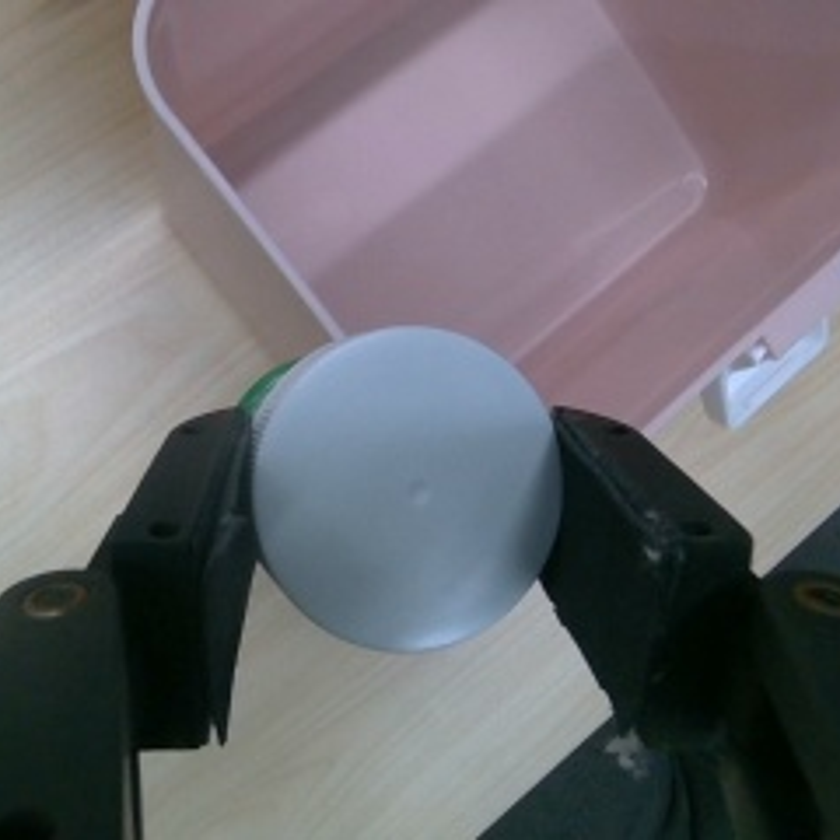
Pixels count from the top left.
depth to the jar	9.3cm
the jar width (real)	3.9cm
